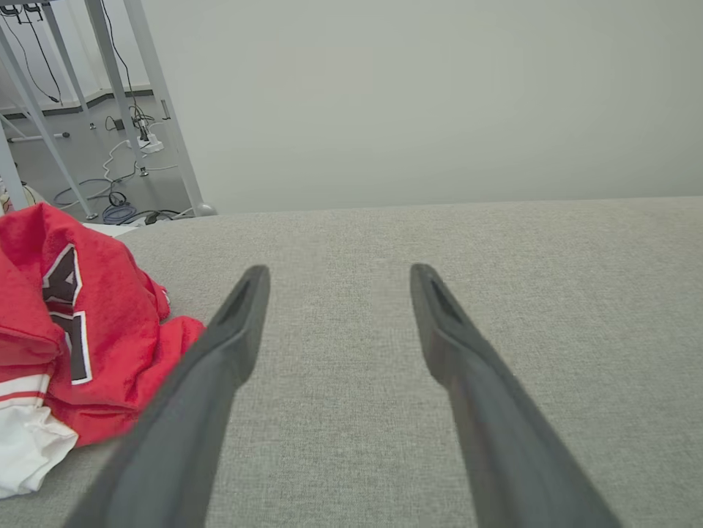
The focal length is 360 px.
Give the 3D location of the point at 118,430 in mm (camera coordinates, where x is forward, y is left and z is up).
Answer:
(219, 150, -107)

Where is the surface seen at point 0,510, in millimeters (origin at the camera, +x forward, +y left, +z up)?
(195, 215, -152)

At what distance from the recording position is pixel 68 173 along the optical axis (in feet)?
3.61

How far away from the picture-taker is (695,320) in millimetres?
286

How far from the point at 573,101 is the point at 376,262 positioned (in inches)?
18.81

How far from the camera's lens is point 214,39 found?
0.53 m

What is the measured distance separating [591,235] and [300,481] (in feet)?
1.19

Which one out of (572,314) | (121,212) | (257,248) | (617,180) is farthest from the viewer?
(121,212)

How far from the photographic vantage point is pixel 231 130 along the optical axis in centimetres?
63.0

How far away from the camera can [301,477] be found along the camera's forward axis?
0.689 feet

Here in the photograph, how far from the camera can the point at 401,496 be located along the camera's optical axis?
0.20 meters

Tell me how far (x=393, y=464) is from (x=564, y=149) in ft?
2.06

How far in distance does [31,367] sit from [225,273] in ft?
0.57

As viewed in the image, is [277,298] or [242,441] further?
[277,298]

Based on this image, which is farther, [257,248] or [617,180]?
[617,180]

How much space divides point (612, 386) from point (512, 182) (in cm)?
50.3

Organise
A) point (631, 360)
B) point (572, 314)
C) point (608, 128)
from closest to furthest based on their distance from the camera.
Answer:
1. point (631, 360)
2. point (572, 314)
3. point (608, 128)

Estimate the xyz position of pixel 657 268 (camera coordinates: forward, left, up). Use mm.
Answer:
(336, -278, -4)

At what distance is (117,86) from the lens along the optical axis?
124.3cm

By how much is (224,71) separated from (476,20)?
397 millimetres

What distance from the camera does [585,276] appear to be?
0.33 metres

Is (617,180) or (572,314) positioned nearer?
(572,314)

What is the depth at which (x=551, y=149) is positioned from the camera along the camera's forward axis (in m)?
0.63
